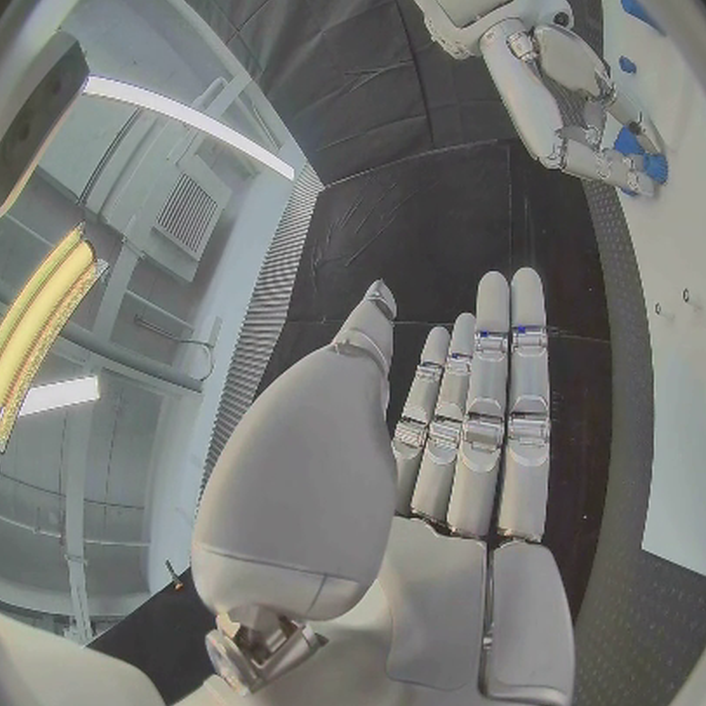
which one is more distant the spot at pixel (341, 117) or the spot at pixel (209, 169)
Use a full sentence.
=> From the camera's viewpoint, the farther of the spot at pixel (341, 117) and the spot at pixel (209, 169) is the spot at pixel (209, 169).
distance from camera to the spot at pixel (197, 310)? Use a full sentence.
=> The spot at pixel (197, 310) sits 6.3 feet from the camera.
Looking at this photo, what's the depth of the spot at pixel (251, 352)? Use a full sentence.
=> From where the picture was taken, the spot at pixel (251, 352) is about 4.4 feet away.
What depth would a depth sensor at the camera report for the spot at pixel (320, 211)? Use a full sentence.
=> The depth of the spot at pixel (320, 211) is 4.3 feet.
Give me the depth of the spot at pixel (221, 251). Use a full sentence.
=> Relative to the camera, the spot at pixel (221, 251) sits at a depth of 6.8 feet.
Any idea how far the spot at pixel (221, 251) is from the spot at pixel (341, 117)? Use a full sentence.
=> The spot at pixel (221, 251) and the spot at pixel (341, 117) are 5.5 feet apart.
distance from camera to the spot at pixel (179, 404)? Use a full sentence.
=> The distance from the camera to the spot at pixel (179, 404) comes out to 5.9 feet.
